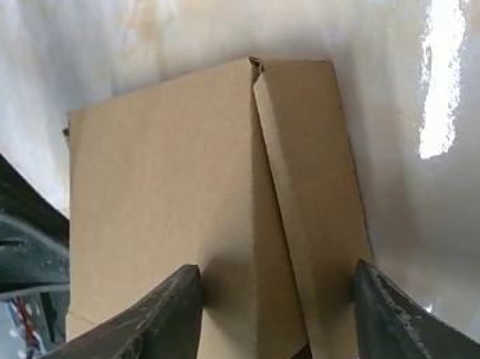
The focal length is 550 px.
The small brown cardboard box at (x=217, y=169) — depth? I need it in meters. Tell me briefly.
0.144 m.
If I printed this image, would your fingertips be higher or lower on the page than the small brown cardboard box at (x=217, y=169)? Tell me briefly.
In the image, the fingertips appear lower than the small brown cardboard box at (x=217, y=169).
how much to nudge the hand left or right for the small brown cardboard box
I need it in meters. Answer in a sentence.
I'd say 0.016 m left.
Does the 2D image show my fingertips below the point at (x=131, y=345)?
No.
